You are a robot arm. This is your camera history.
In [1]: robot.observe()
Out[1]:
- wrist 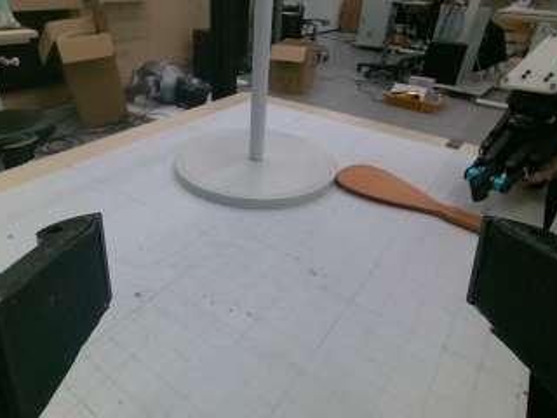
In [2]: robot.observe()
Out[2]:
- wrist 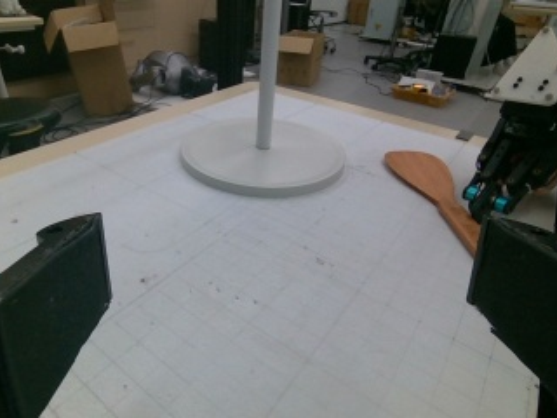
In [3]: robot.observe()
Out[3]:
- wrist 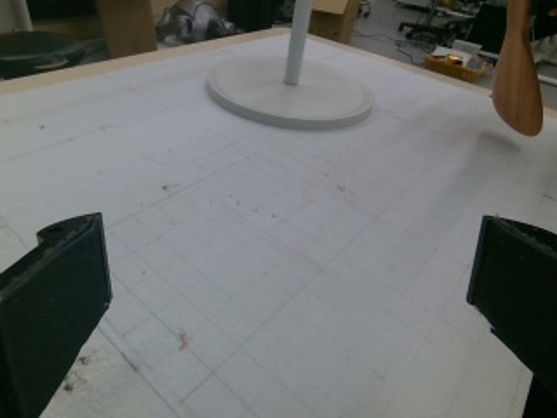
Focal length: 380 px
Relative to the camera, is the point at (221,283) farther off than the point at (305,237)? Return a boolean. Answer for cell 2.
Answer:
false
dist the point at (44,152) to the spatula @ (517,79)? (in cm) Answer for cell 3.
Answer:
45.5 cm
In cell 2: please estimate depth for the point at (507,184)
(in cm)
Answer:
38.5 cm
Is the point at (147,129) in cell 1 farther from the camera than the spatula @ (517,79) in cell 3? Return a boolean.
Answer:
true
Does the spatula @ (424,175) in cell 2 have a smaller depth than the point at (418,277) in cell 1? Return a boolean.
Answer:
false
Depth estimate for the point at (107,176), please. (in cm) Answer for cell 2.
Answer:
41.4 cm
